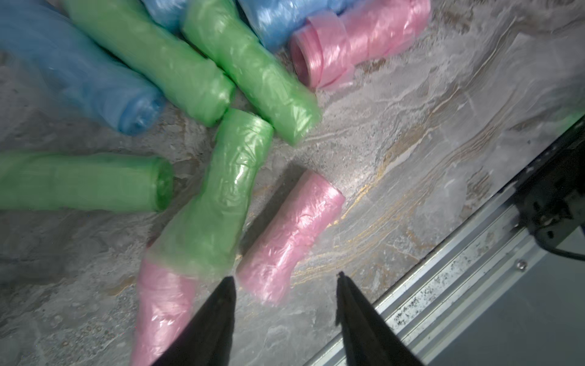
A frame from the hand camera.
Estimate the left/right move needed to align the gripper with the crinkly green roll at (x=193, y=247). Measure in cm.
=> 6.4 centimeters to the left
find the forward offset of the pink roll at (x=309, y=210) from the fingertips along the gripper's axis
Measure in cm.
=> 6.3 centimeters
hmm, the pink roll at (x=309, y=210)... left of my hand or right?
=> Right
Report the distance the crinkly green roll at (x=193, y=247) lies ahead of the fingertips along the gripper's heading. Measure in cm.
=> 4.0 centimeters
